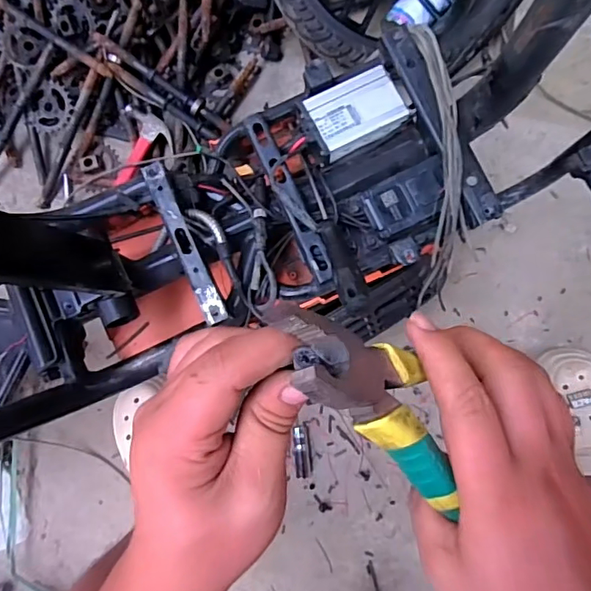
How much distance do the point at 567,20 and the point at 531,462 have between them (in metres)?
0.338

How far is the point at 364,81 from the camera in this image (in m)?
0.561

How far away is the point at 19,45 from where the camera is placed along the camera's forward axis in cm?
87.4

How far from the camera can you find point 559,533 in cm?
21.1

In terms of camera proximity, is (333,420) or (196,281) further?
(333,420)

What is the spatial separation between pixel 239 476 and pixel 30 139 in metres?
0.895

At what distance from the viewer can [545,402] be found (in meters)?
0.238

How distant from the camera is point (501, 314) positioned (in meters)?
0.812

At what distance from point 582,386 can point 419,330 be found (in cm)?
61.7

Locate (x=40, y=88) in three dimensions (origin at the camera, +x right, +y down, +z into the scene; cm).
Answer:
(-44.0, -35.7, 87.9)

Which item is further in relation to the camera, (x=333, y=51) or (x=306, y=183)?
(x=333, y=51)

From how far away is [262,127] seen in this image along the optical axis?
564 mm

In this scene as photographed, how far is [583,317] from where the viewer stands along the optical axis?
809 millimetres

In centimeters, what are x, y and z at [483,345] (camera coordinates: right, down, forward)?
(9.0, 2.4, 24.4)

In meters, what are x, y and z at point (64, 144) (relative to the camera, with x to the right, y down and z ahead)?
(-0.404, -0.264, 0.893)

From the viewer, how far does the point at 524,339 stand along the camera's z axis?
808mm

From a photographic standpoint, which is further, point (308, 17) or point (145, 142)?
point (145, 142)

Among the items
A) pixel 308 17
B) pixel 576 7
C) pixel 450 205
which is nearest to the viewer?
pixel 576 7

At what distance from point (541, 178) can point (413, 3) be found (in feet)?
1.507

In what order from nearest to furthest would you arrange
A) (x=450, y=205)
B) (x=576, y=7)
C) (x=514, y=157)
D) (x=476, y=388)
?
(x=476, y=388) → (x=576, y=7) → (x=450, y=205) → (x=514, y=157)

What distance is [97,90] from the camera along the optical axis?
34.45 inches

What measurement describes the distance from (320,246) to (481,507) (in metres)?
0.358

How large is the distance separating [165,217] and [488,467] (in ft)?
1.413
